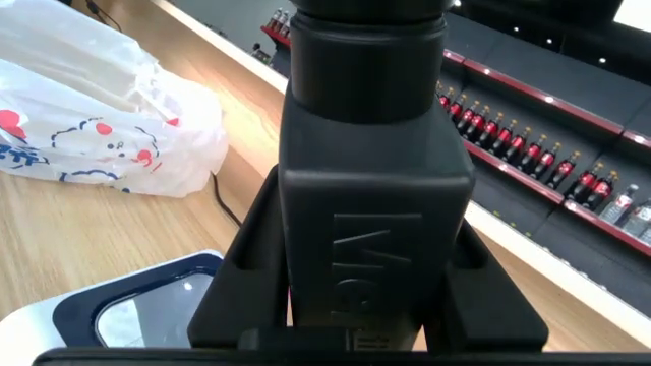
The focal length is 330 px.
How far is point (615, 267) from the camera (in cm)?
149.1
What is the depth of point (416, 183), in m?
0.060
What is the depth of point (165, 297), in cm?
15.4
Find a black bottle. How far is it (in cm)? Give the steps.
Pixel: (519, 142)
Opposite edges: (508, 160), (527, 127)
Apparent size = √((527 − 508)² + (160 − 127)²) = 38 px
Actual size ≈ 20.5 cm
Distance = focal length × actual size / apparent size = 330 × 20.5 / 38 = 178.0 cm
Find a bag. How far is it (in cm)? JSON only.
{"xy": [118, 128], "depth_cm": 27.8}
